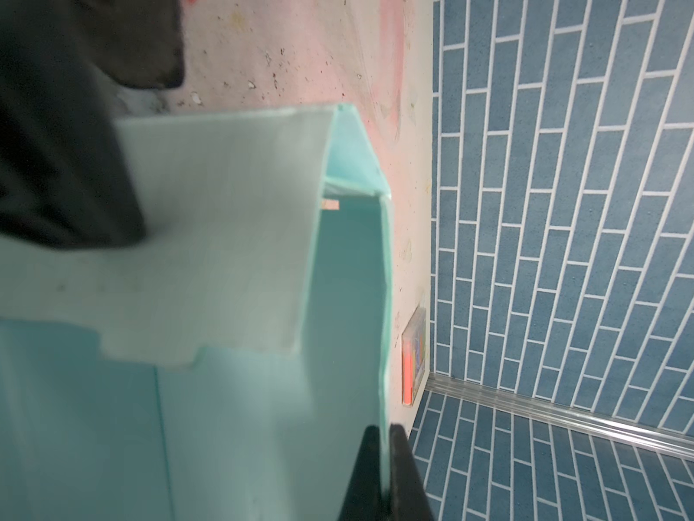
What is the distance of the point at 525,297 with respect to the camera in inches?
23.11

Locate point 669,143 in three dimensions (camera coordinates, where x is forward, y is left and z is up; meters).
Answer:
(0.393, -0.483, 0.166)

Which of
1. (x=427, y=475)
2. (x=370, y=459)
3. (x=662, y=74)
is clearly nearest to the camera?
(x=370, y=459)

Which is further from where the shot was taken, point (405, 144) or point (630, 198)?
point (630, 198)

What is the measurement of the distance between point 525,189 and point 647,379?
1.509 feet

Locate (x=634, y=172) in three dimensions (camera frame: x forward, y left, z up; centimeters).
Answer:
(42.5, -46.1, 13.3)

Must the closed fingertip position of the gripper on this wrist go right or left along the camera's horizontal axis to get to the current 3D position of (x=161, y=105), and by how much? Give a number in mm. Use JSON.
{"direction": "left", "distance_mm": 84}

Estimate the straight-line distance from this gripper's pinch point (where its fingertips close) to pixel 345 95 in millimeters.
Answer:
244

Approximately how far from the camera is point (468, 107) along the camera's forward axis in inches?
20.03

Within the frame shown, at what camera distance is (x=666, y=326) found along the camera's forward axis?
0.48 meters

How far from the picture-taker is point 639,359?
20.68 inches

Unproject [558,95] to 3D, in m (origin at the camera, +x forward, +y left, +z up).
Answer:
(0.440, -0.336, 0.245)

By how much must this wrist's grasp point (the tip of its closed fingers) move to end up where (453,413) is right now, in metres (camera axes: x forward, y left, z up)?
(0.616, -0.262, -0.312)

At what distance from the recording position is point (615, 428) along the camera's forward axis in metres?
0.59

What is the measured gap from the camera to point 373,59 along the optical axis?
0.967ft

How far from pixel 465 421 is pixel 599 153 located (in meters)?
0.60

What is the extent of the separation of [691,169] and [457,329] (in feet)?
1.60

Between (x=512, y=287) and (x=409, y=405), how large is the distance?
0.32 metres

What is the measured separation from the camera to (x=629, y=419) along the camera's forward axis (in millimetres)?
581

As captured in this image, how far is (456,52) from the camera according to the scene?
490 millimetres

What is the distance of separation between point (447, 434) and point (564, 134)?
632 mm

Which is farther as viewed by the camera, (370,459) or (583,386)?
(583,386)

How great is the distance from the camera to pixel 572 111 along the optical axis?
17.23 inches

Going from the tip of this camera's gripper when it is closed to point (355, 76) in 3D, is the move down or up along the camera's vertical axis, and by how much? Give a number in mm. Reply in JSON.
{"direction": "up", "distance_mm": 205}

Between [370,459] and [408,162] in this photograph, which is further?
[408,162]

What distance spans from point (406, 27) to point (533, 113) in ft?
0.85

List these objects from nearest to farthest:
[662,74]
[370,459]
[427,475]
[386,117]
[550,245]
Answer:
[370,459] → [386,117] → [662,74] → [550,245] → [427,475]
